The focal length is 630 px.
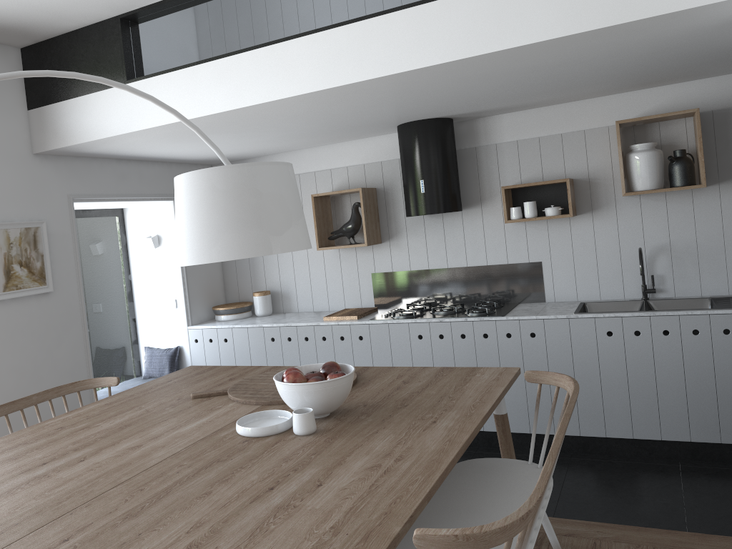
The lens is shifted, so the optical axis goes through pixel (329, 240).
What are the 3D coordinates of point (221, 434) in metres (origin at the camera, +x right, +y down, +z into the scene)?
(-0.39, 0.71, 2.31)

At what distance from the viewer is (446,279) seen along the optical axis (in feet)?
16.1

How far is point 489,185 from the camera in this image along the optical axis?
4.71m

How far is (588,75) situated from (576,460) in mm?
2319

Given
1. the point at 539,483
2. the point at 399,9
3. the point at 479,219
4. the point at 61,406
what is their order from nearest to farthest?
the point at 539,483 < the point at 399,9 < the point at 61,406 < the point at 479,219

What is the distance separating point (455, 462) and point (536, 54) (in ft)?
6.33

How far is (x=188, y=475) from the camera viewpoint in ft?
6.37

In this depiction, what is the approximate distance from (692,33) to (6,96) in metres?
3.87

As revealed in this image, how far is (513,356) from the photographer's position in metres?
4.15

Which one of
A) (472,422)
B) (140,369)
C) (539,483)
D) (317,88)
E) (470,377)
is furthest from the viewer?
(140,369)

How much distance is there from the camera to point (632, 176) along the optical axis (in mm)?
4061

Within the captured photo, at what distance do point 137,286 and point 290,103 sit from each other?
9.47ft

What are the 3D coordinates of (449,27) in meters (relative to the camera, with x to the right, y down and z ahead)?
(0.54, -0.96, 2.86)

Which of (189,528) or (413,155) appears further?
(413,155)

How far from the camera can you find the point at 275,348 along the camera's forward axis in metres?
4.98

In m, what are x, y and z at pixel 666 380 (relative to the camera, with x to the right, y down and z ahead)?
(2.00, 0.83, 3.75)

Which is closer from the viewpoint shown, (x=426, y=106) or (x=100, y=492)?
(x=100, y=492)

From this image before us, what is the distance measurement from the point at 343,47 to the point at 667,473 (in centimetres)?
298

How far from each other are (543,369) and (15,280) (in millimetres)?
3394

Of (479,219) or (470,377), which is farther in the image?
(479,219)

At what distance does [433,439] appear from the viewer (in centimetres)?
202

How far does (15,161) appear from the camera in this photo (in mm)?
4038

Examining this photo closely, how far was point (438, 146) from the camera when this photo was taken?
4.48 meters
